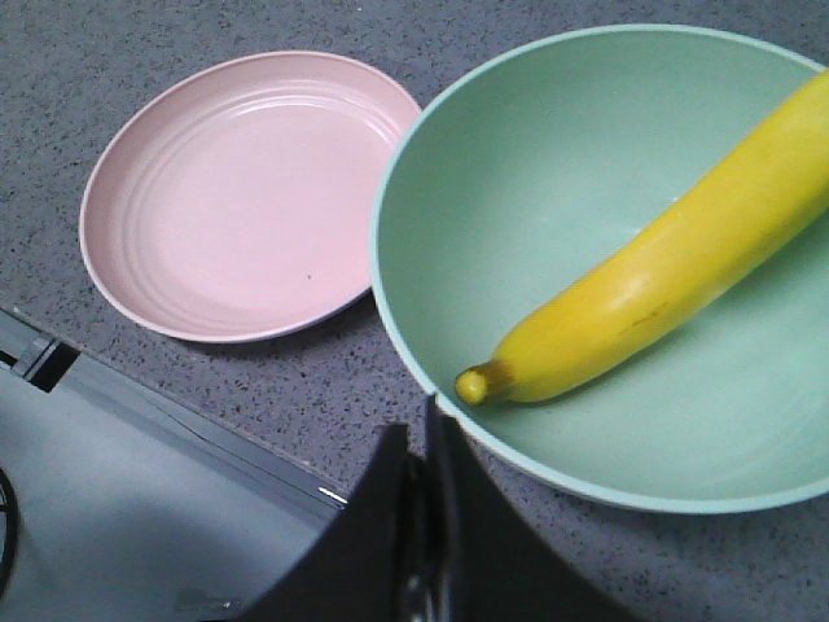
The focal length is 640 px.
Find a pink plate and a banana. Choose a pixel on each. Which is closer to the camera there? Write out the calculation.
Pink plate: at (226, 210), depth ~ 37.1 cm
Banana: at (764, 193), depth ~ 23.3 cm
Depths: 23.3 < 37.1
Answer: banana
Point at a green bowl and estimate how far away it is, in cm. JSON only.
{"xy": [531, 171], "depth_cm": 30.6}
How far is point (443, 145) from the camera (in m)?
0.270
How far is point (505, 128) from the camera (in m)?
0.289
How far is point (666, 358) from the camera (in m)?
0.287
